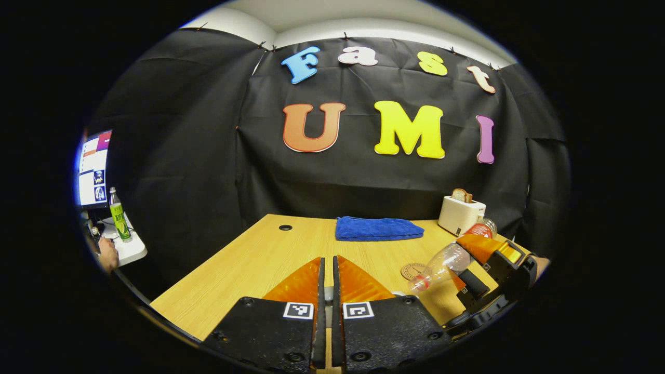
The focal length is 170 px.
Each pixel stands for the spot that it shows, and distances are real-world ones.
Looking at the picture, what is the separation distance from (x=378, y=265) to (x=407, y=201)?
1.306 feet

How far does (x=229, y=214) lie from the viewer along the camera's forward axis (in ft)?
2.379

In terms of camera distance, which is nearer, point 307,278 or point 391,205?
point 307,278

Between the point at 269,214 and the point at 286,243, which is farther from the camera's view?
the point at 269,214

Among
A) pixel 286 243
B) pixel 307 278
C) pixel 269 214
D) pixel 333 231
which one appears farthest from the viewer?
pixel 269 214

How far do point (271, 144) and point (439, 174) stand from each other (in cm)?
80.2

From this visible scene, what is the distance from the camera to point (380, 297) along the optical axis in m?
0.078

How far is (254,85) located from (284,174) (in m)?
0.652

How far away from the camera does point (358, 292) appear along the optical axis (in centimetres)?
8.7

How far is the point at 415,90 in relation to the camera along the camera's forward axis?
61.4 cm

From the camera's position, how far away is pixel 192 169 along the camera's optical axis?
20.86 inches

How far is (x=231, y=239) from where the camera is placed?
2.396ft

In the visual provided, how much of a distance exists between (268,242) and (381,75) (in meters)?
1.008

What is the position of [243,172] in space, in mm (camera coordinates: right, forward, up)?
(-442, 752, 112)

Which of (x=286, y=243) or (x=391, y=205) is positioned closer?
(x=286, y=243)

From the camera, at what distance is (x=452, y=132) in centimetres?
59.0

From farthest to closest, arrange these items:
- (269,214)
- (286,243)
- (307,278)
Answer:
(269,214) > (286,243) > (307,278)

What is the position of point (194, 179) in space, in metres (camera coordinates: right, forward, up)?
(-0.599, 0.544, 0.058)

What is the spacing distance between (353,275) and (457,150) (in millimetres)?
813

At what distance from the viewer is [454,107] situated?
57.8cm

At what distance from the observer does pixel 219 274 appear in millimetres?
278

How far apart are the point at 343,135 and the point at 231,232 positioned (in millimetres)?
779

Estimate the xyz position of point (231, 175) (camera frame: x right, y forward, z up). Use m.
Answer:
(-0.496, 0.726, 0.091)
